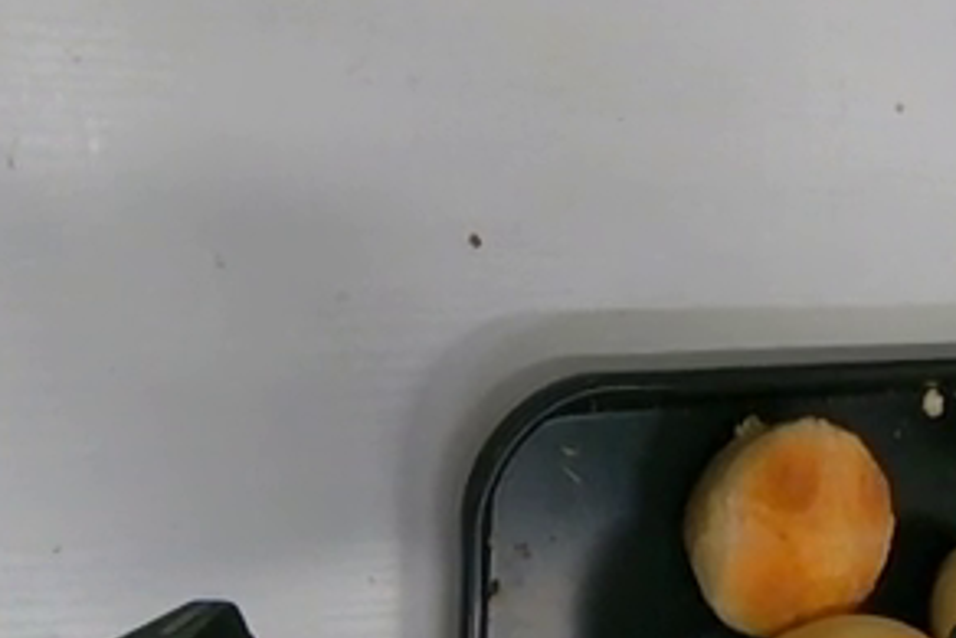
Q1. I want a half-size crop that includes the round bun. Which half do I discard, right or left?
A1. Left

Q2. Ignoring the half of the frame that the round bun is in, which half remains to look at, left or right?
A2. Left

